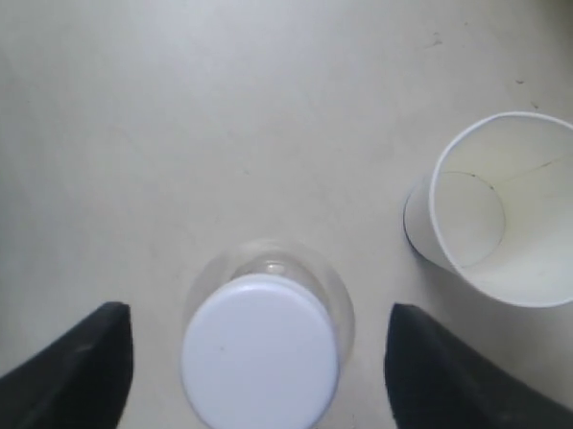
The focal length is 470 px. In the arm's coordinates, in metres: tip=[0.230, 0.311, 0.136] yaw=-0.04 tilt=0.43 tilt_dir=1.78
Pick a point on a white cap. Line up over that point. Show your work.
White cap: at (260, 359)
Where the gripper would land: (262, 335)
Gap right in the image ~ 0.000 m
Gap up in the image ~ -0.004 m
Image right, in the arm's axes = (cos(yaw), sin(yaw)) = (cos(-0.04), sin(-0.04)) = (0.999, -0.040)
Image up, in the arm's axes = (-sin(yaw), cos(yaw)) = (0.040, 0.999)
Move = gap right * image right + gap up * image up = 0.000 * (0.999, -0.040) + (-0.004) * (0.040, 0.999) = (0.000, -0.004) m
Goal = tip + move = (0.230, 0.311) + (0.000, -0.004) = (0.230, 0.307) m
Distance to move = sqrt(0.000**2 + (-0.004)**2) = 0.004 m
Lined up already (within 0.02 m)? 0.004 < 0.02, so yes
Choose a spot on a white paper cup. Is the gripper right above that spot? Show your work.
White paper cup: at (490, 215)
Where the gripper would land: (262, 335)
Gap right in the image ~ 0.110 m
Gap up in the image ~ 0.040 m
Image right, in the arm's axes = (cos(yaw), sin(yaw)) = (cos(-0.04), sin(-0.04)) = (0.999, -0.040)
Image up, in the arm's axes = (-sin(yaw), cos(yaw)) = (0.040, 0.999)
Move = gap right * image right + gap up * image up = 0.110 * (0.999, -0.040) + 0.040 * (0.040, 0.999) = (0.111, 0.036) m
Goal = tip + move = (0.230, 0.311) + (0.111, 0.036) = (0.341, 0.347) m
Distance to move = sqrt(0.111**2 + 0.036**2) = 0.117 m
Lined up (within 0.02 m)? 0.117 >= 0.02, so no
